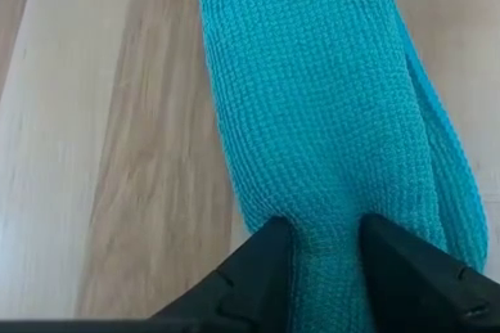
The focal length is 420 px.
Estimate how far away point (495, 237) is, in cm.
11.0
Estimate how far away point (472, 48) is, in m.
0.129
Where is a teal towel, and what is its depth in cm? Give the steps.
Pixel: (342, 149)
Opposite edges: (230, 171), (446, 117)
Apparent size = √((446 − 230)² + (171 − 117)²) = 223 px
True size ≈ 6.3 cm
Distance = focal length × true size ÷ apparent size = 420 × 6.3 ÷ 223 = 11.9 cm
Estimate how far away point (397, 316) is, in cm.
8.2
